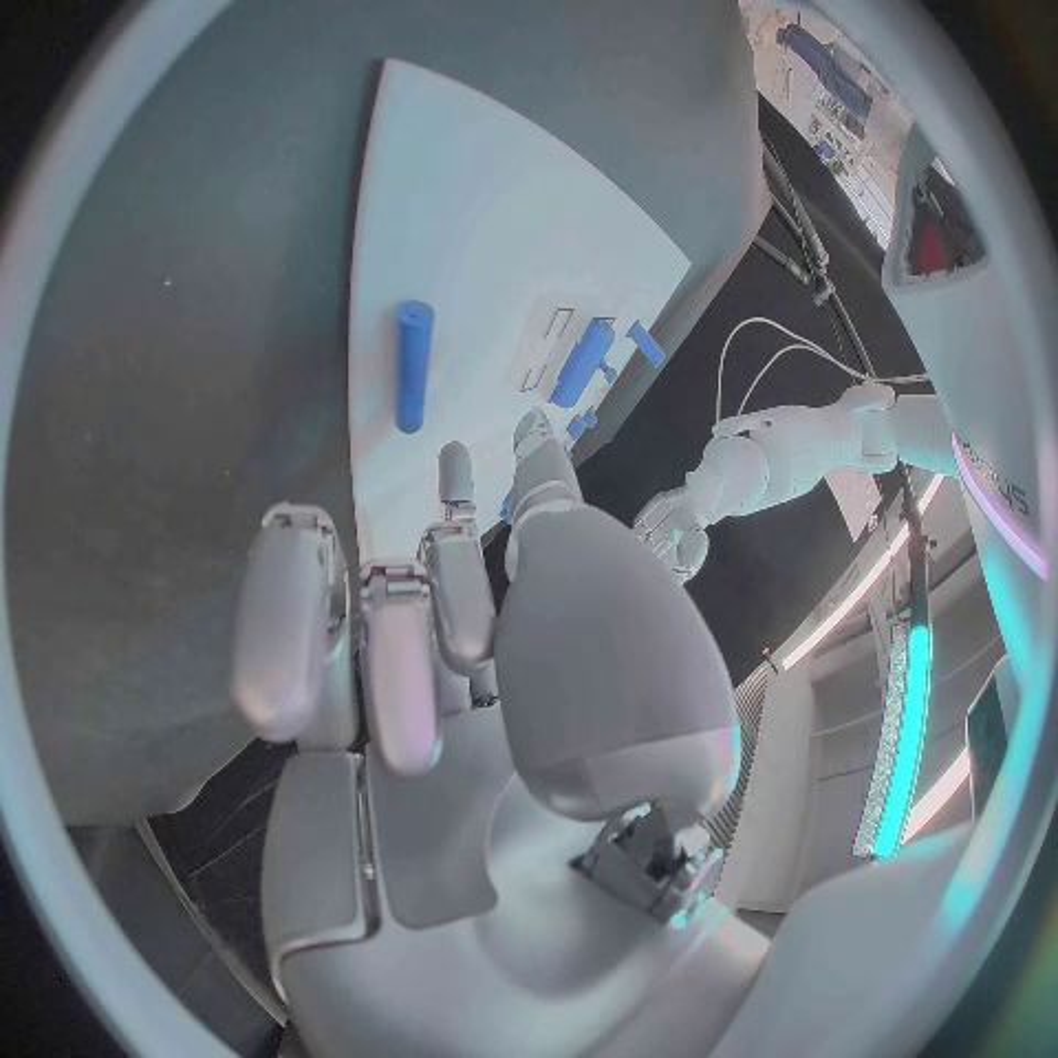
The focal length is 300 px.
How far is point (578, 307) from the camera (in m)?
0.159
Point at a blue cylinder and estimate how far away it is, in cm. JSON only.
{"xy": [413, 318], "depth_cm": 9.2}
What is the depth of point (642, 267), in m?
0.199
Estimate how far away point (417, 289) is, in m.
0.095
